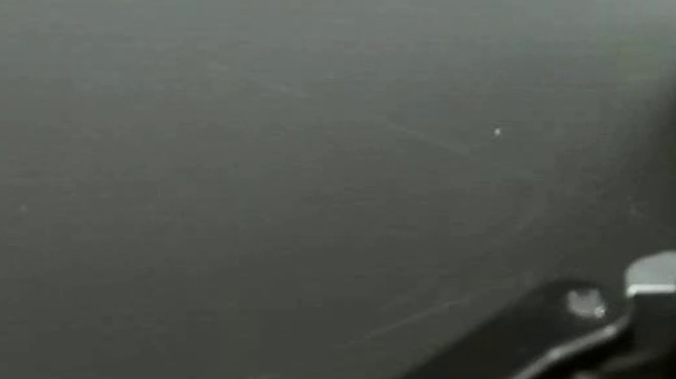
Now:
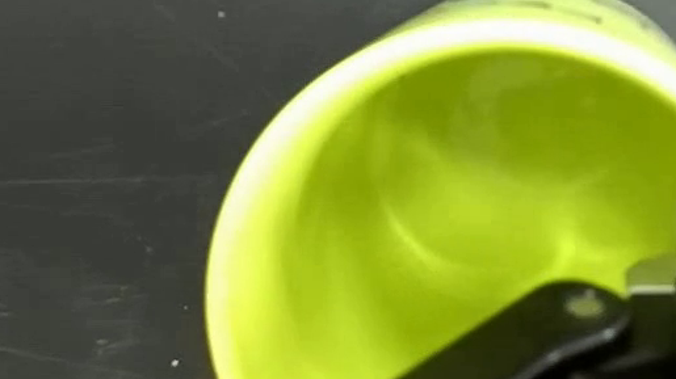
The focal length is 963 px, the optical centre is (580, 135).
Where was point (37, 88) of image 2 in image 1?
[363, 250]
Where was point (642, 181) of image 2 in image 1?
out of view
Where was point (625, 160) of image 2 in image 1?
out of view
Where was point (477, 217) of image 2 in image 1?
out of view
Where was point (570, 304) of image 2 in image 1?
on the gripper
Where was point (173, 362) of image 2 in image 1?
out of view
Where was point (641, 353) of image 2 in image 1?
on the gripper
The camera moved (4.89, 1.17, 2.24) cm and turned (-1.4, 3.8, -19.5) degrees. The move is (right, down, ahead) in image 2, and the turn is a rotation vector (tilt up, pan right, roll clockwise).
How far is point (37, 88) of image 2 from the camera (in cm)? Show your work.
In image 1: (363, 250)
Lens distortion: small
With the camera's turn undone = (363, 250) rotated by (1.4, -3.8, 19.5) degrees = (274, 137)
Disparity in x = 274 - 37 = 237 px
Pixels from centre = 274 - 580 = -306 px
Depth = (focal length * move right - pixels from centre * move ahead) / disparity = (963 * 4.89 - (-306) * 2.24) / 237 = (4709.07 - (-685.44)) / 237 = 5394.51 / 237 = 22.8 cm
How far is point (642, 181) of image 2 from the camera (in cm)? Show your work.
In image 1: out of view, so can't triangulate
Depth ~ 21.7 cm
